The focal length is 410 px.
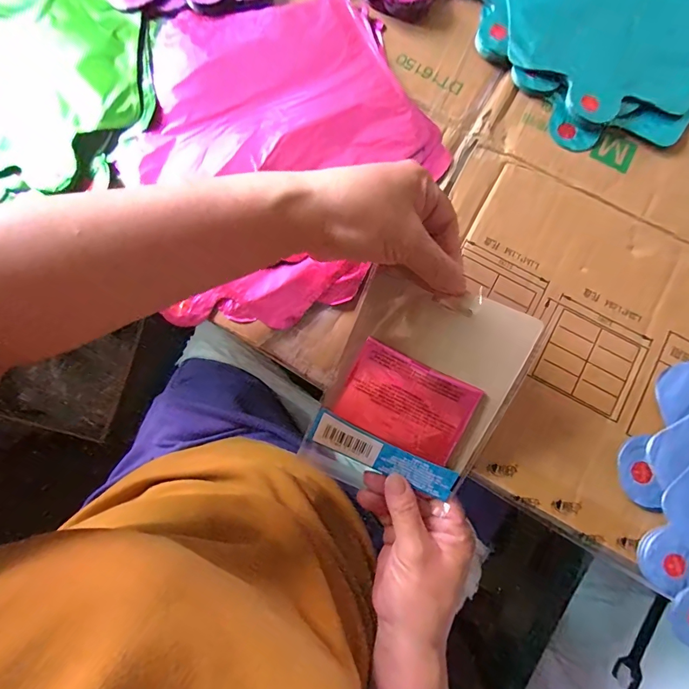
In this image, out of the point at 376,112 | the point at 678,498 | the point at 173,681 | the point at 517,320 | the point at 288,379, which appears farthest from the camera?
the point at 288,379

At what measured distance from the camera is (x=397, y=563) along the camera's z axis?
0.28m

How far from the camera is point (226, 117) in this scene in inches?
13.31

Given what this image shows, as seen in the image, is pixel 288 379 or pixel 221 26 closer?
pixel 221 26

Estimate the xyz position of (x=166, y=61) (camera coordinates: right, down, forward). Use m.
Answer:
(-0.154, -0.244, 0.350)

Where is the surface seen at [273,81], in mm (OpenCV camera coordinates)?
(-60, -221, 342)

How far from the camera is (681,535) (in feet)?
0.92

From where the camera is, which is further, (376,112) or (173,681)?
(376,112)

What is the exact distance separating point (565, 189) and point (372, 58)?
0.20m

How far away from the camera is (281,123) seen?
33.3cm

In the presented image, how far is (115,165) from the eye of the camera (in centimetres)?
33.4

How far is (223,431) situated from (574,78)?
488 millimetres

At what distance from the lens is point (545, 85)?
0.35m

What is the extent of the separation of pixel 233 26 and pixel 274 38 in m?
0.04

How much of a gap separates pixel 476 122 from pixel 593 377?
23.4cm

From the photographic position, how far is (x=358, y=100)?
33.6 cm

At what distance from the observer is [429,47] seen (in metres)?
0.37

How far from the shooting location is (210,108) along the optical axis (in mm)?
342

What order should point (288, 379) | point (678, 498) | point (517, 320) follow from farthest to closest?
point (288, 379) → point (678, 498) → point (517, 320)

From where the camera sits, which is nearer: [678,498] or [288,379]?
[678,498]

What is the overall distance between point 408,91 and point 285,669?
41.8 cm

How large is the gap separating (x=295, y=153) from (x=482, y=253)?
0.17m

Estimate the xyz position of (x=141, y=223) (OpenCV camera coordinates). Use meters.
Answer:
(-0.105, -0.063, 0.211)
